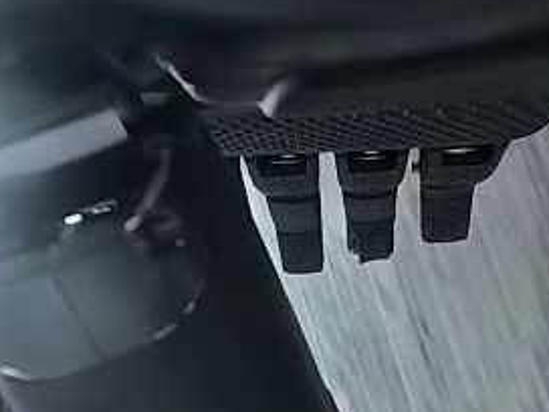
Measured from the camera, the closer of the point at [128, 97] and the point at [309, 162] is the point at [128, 97].
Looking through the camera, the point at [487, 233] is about 0.980 m away.
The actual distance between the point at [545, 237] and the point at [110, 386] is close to 0.914 m.
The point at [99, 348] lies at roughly 0.064 m from the camera.
